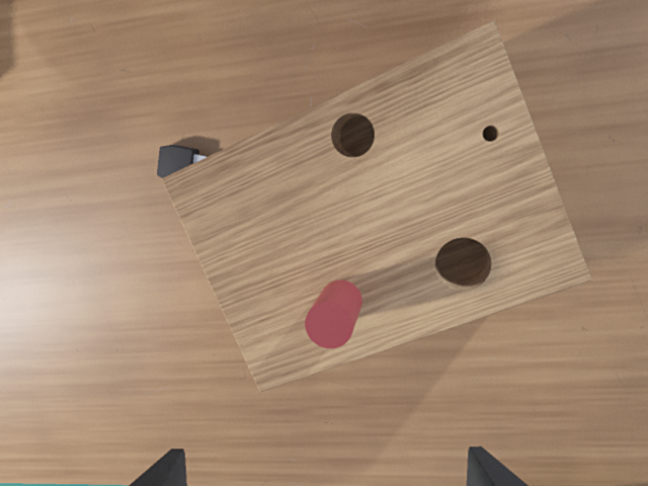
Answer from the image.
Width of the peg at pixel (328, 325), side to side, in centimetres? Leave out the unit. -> 1.7
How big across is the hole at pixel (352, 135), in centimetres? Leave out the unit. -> 1.6
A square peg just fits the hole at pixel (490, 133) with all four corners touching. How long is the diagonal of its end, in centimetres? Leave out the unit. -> 0.6
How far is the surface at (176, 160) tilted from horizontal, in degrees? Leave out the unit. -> 0
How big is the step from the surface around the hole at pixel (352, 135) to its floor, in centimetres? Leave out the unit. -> 2.2
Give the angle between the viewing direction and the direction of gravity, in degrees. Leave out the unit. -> 15
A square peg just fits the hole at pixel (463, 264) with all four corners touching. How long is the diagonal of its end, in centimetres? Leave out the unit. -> 2.0
